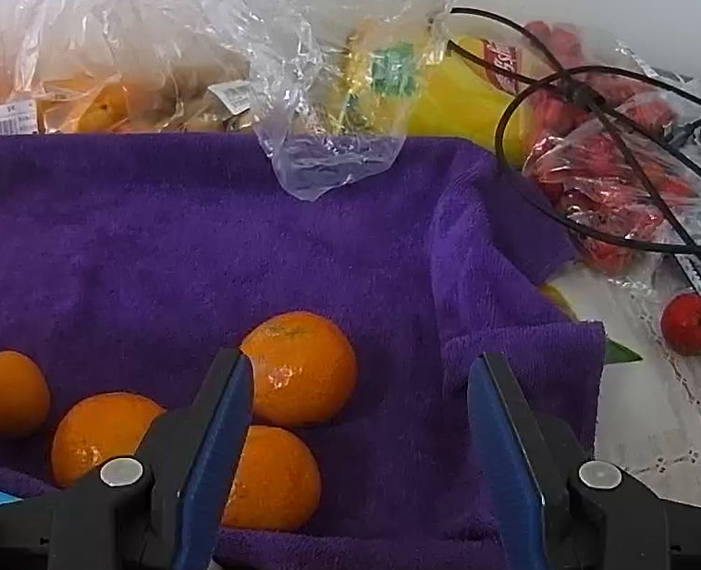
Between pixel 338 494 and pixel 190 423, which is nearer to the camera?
pixel 190 423

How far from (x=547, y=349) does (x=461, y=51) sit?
218 millimetres

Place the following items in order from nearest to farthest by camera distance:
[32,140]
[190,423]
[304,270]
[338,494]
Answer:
[190,423] < [338,494] < [304,270] < [32,140]

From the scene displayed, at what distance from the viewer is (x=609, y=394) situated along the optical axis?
21.0cm

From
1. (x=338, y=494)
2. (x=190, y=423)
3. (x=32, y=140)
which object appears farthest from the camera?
(x=32, y=140)

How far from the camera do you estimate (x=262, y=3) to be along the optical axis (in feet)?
0.569

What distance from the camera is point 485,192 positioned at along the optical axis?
0.251 meters

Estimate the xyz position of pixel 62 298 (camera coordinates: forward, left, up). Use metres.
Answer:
(0.249, 0.138, -0.009)

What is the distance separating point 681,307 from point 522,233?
0.082 metres

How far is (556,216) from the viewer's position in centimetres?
23.8

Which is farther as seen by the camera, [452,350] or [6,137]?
[6,137]

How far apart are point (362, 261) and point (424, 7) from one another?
0.400ft

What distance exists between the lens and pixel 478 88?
30.7 centimetres

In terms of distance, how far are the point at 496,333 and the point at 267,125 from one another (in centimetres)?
12.1

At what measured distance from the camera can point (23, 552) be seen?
0.217ft

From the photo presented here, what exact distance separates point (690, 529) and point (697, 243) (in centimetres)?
20.1

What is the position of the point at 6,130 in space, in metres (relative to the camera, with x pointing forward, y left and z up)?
(0.307, 0.221, 0.093)

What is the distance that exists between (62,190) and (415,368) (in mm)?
230

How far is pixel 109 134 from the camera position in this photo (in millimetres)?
295

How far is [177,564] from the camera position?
67 mm

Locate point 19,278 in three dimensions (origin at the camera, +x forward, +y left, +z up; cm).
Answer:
(25.8, 17.0, -0.1)

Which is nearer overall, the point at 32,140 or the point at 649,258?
the point at 649,258

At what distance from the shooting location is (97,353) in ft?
0.745
